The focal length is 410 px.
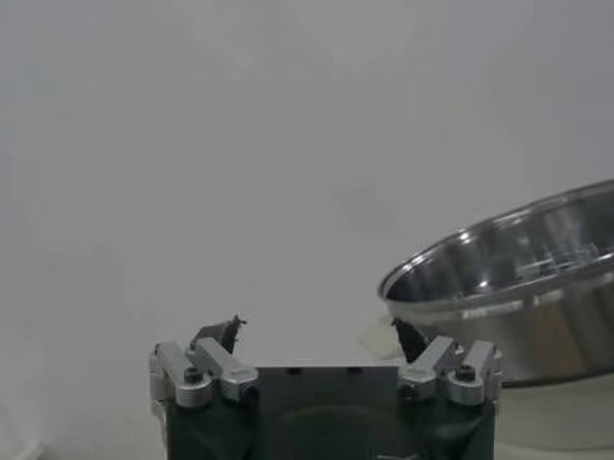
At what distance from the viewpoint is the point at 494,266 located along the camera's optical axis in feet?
1.719

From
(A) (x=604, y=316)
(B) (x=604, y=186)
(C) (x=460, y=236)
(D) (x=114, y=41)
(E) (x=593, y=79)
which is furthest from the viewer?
(E) (x=593, y=79)

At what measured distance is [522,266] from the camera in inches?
20.19

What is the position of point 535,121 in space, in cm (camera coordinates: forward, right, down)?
(70.9, 39.0, -18.4)

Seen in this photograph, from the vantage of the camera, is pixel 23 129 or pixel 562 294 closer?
pixel 562 294

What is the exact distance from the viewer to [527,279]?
20.10 inches

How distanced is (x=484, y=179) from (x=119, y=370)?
26.90 inches

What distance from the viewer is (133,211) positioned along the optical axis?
0.641m

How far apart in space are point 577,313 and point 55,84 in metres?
0.715

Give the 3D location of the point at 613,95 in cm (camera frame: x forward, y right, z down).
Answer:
(72.1, 53.0, -23.2)

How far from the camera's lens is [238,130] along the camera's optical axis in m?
0.658

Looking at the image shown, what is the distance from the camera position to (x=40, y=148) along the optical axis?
0.614m

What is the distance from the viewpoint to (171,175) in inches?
25.46

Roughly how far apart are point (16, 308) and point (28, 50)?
0.394 metres

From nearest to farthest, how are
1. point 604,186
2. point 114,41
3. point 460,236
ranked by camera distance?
point 604,186 → point 460,236 → point 114,41

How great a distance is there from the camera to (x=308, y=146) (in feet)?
2.205

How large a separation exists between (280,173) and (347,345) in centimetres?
31.1

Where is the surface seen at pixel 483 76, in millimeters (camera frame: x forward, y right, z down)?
(699, 297, -258)

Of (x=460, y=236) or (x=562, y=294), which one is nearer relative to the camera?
(x=562, y=294)

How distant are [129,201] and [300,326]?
13.51 inches

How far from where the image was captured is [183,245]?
65.6cm

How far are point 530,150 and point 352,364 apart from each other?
1.561ft

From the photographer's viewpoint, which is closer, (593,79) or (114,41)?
(114,41)
